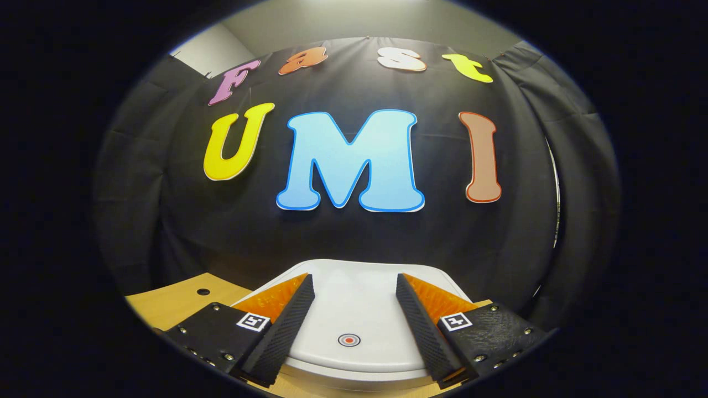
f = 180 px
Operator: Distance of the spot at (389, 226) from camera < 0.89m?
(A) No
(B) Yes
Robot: (B) Yes
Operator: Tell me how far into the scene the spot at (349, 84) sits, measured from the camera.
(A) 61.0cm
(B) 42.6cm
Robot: (B) 42.6cm
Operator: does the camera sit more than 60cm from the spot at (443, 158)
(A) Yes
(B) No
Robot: (B) No
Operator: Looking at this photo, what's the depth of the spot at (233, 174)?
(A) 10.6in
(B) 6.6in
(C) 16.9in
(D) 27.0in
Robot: (C) 16.9in
